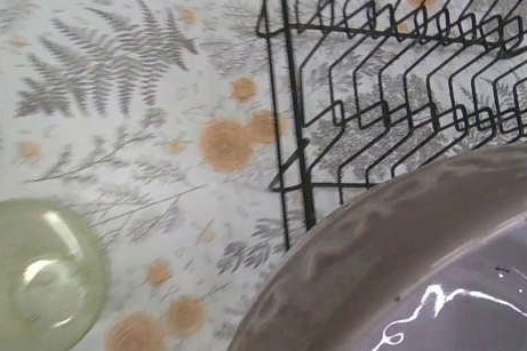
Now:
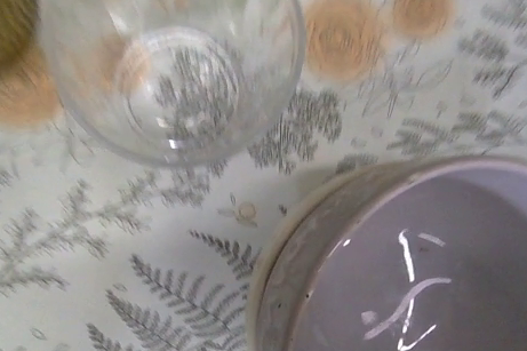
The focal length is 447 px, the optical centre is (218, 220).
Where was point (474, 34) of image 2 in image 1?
[222, 325]
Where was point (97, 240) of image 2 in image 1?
out of view
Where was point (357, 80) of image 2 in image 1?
out of view
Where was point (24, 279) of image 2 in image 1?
out of view
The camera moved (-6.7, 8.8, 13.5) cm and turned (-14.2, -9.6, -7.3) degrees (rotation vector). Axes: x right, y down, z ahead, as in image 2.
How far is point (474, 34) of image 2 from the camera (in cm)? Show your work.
In image 1: (222, 325)
Lens distortion: small
With the camera's turn undone = (222, 325) rotated by (14.2, 9.6, 7.3) degrees = (290, 217)
Disparity in x = 290 - 474 = -184 px
Pixels from centre = 290 - 218 = 72 px
Depth = (focal length × move right - pixels from centre × move ahead) / disparity = (447 × (-6.7) - 72 × 13.5) / (-184) = (-2994.9 - 972) / (-184) = -3966.9 / (-184) = 21.6 cm
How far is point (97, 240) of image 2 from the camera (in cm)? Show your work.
In image 1: out of view, so can't triangulate
Estimated depth ≈ 20.3 cm
